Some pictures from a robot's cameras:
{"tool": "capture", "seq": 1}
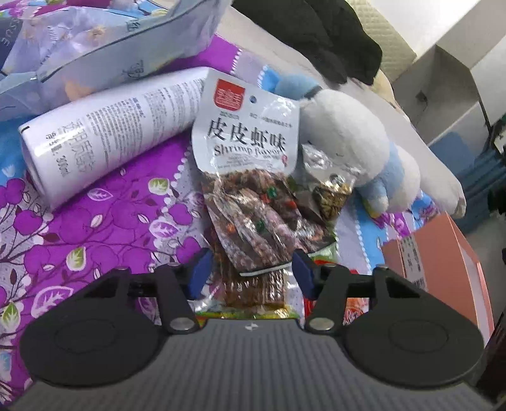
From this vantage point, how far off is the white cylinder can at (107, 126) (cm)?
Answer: 12
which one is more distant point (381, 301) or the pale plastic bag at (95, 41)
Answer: pale plastic bag at (95, 41)
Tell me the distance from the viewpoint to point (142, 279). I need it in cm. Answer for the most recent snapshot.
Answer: 9
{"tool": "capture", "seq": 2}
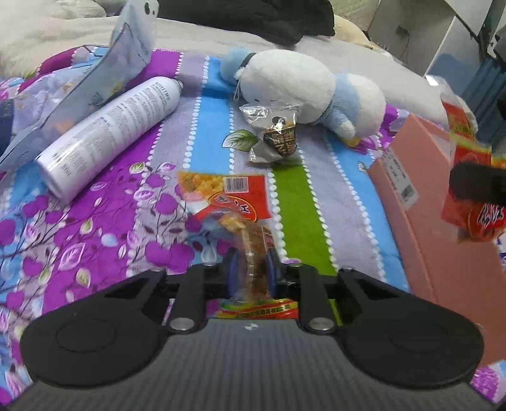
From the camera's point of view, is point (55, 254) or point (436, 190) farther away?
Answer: point (436, 190)
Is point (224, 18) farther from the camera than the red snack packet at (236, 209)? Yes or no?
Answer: yes
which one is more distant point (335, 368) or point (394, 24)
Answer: point (394, 24)
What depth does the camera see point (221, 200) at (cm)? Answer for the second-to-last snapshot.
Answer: 19
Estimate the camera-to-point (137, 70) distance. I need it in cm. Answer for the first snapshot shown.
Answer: 14
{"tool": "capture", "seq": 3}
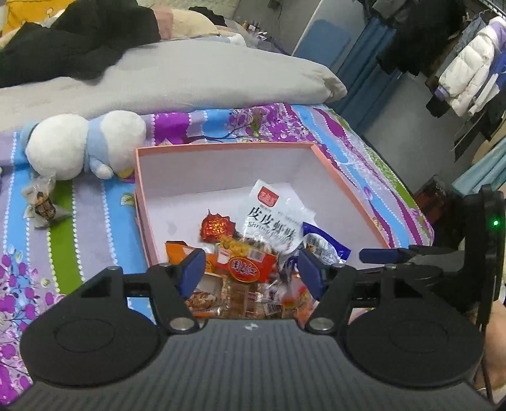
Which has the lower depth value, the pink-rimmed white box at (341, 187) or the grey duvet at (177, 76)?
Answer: pink-rimmed white box
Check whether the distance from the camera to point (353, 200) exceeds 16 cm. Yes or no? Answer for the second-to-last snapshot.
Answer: yes
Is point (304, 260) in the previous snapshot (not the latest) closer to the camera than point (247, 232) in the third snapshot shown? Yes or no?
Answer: yes
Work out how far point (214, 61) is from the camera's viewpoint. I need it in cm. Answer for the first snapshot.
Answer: 23
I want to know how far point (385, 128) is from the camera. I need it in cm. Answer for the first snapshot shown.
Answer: 53
